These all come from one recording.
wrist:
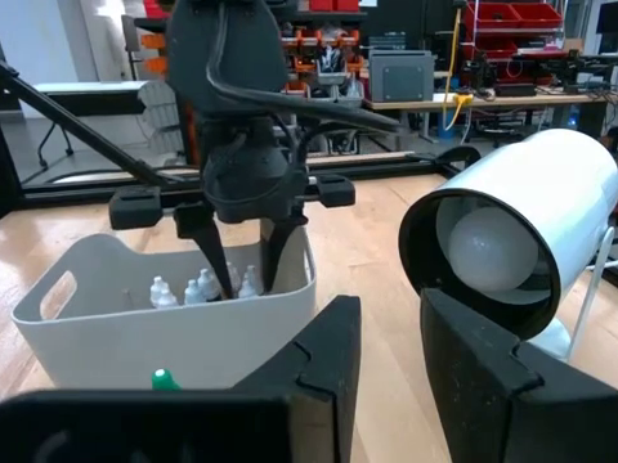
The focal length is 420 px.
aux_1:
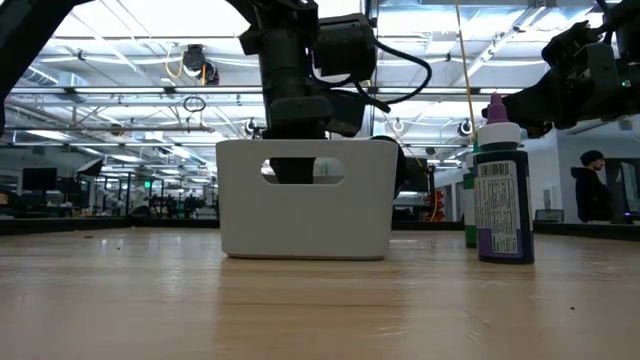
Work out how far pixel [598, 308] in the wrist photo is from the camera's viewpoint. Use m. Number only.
0.372
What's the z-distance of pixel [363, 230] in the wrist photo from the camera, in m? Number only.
0.564
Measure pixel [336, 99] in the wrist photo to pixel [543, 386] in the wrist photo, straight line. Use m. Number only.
2.043
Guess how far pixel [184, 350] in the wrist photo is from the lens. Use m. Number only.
0.275
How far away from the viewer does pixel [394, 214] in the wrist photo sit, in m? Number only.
0.616
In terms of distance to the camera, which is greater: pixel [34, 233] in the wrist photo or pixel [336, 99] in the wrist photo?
pixel [336, 99] in the wrist photo
